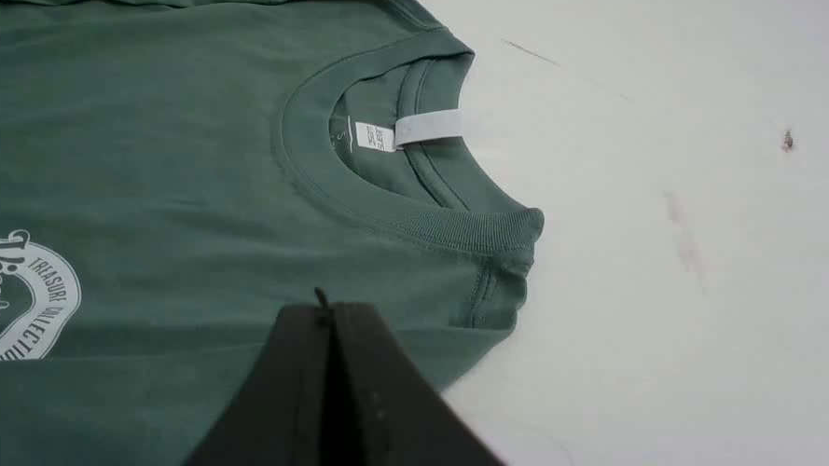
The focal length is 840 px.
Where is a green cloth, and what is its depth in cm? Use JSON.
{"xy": [34, 171], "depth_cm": 38.6}
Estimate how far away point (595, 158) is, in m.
0.41
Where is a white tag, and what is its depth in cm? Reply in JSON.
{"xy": [435, 124], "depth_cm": 41.8}
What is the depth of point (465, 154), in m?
0.40
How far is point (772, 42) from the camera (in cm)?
50.8
